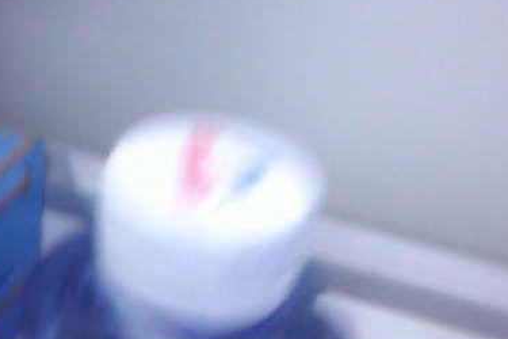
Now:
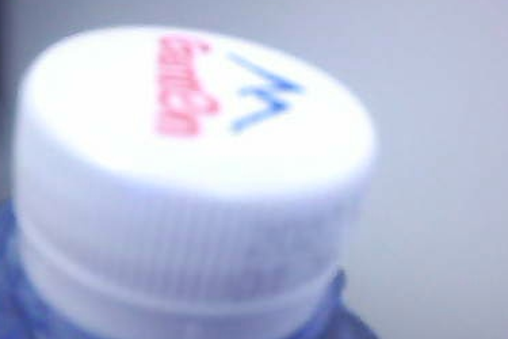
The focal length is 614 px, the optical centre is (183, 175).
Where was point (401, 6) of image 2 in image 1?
out of view
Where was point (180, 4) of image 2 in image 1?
out of view
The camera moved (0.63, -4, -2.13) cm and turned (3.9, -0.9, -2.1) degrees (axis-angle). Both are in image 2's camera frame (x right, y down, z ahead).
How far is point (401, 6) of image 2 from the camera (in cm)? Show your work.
In image 1: out of view, so can't triangulate
Estimated depth ≈ 24.4 cm
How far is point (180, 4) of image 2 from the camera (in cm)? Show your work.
In image 1: out of view, so can't triangulate
Estimated depth ≈ 27.1 cm
